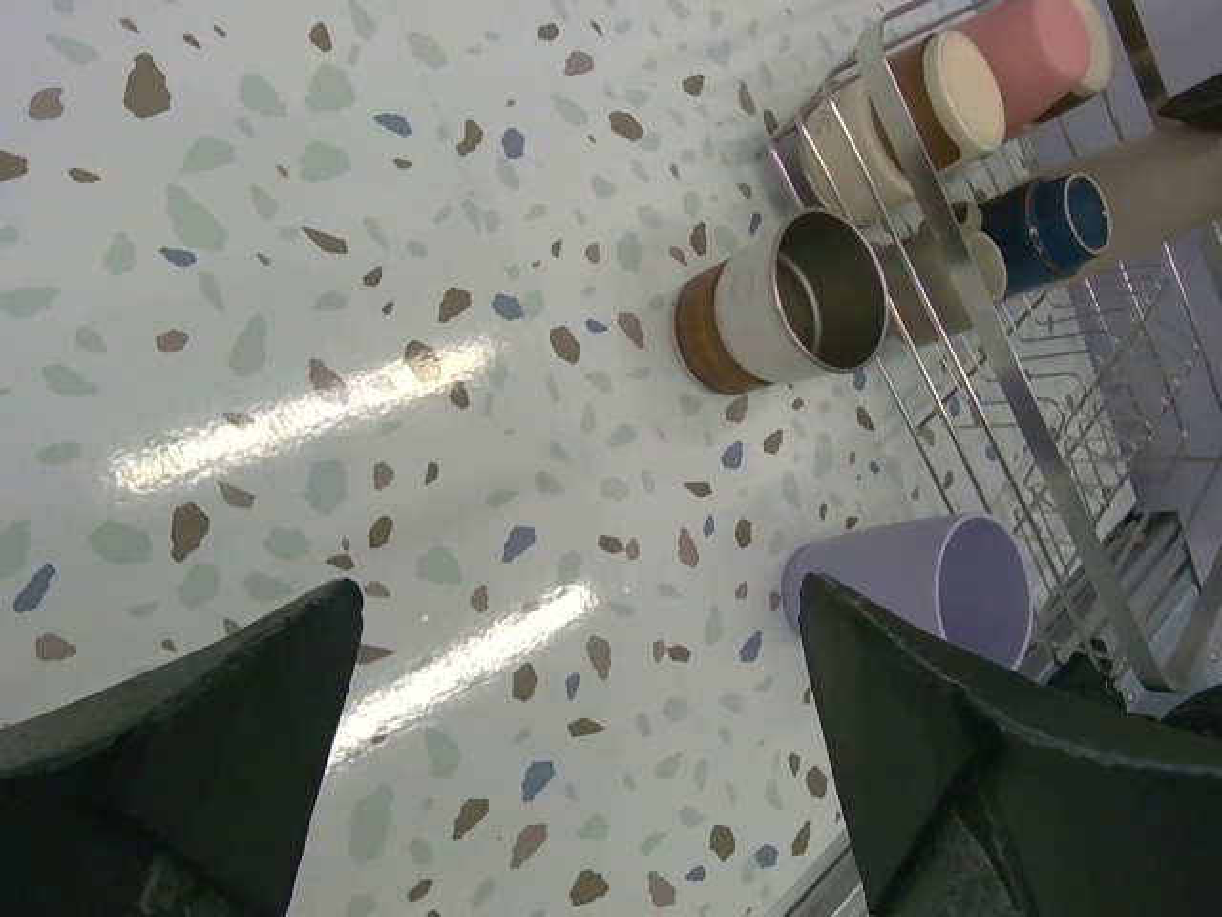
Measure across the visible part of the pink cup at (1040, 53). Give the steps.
True size ≈ 5.6 cm
Edge pixels: (995, 74), (1087, 33)
Apparent size = √((1087 − 995)² + (74 − 33)²) = 101 px
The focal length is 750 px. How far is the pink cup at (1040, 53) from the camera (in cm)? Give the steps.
Depth = focal length × true size / apparent size = 750 × 5.6 / 101 = 41.6 cm
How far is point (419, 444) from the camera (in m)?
0.31
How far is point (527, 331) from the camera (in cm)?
34.6
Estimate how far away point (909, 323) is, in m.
0.44
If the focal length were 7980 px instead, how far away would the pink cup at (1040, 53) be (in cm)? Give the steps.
Depth = focal length × true size / apparent size = 7980 × 5.6 / 101 = 442.5 cm
